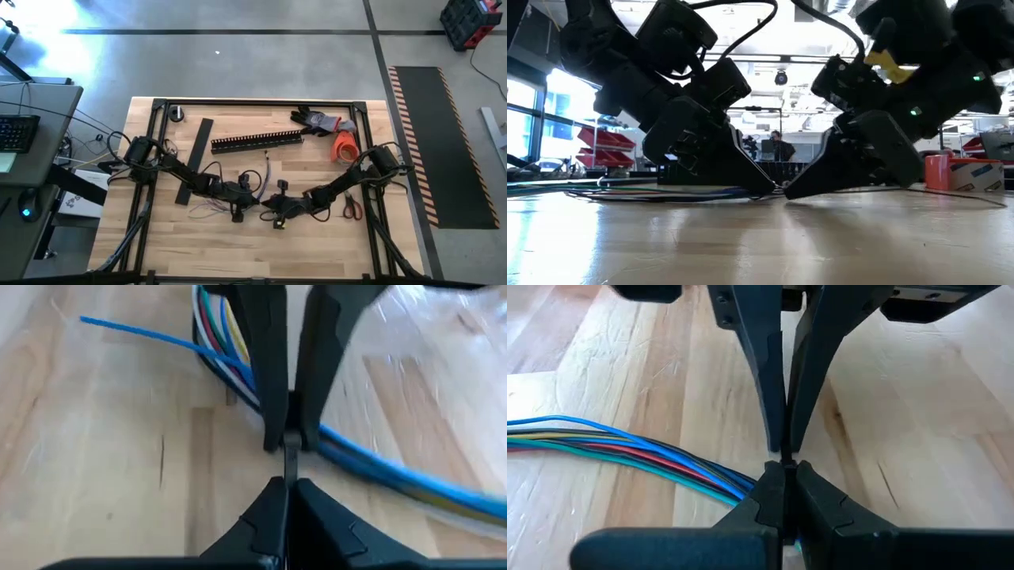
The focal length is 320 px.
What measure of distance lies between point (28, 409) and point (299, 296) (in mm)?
153

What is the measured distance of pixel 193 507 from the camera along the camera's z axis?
0.369 feet

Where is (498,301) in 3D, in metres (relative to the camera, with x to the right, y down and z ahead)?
(0.166, -0.086, 0.211)

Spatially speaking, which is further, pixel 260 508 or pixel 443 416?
pixel 443 416

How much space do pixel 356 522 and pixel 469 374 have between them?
0.14 meters

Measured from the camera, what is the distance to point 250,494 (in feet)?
0.38

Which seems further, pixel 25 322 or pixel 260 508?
pixel 25 322

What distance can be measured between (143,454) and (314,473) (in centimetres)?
6.7

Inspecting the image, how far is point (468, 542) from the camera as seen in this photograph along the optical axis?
0.370 feet

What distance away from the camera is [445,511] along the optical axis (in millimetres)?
119

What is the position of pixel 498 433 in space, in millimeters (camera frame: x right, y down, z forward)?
(116, 3, 144)

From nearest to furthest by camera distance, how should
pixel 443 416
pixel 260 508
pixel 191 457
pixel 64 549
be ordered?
pixel 260 508, pixel 64 549, pixel 191 457, pixel 443 416

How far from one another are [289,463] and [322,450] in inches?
0.70

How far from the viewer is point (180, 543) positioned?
105mm

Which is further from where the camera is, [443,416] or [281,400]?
[443,416]

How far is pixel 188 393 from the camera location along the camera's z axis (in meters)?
0.14

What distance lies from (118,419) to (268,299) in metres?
0.08

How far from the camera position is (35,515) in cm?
10.6

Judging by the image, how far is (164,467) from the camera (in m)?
0.12

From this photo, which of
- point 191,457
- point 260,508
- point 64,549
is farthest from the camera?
point 191,457

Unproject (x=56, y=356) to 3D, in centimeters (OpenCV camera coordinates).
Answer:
(-9.1, -3.3, 14.8)

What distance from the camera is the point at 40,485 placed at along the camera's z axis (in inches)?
4.42

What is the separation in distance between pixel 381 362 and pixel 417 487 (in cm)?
7.3
